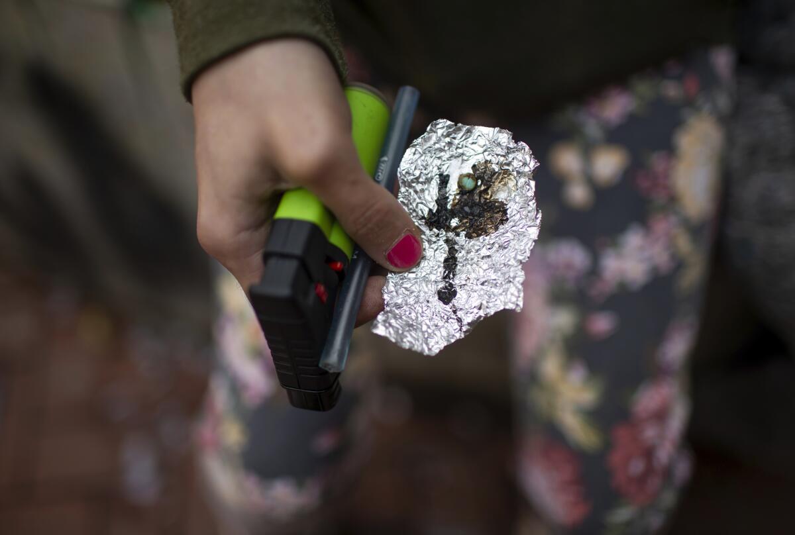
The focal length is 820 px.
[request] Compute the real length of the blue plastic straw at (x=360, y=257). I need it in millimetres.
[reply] Around 118 mm, longest side.
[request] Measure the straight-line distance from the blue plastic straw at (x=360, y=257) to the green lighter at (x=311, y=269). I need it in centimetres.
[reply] It's about 3 cm.
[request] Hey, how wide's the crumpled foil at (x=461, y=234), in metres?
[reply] 0.06 m wide.
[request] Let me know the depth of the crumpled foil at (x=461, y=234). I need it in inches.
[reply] Maybe 13 in.
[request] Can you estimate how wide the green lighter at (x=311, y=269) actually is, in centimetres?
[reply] Around 3 cm across.
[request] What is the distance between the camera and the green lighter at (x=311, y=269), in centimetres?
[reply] Somewhere near 30 cm.
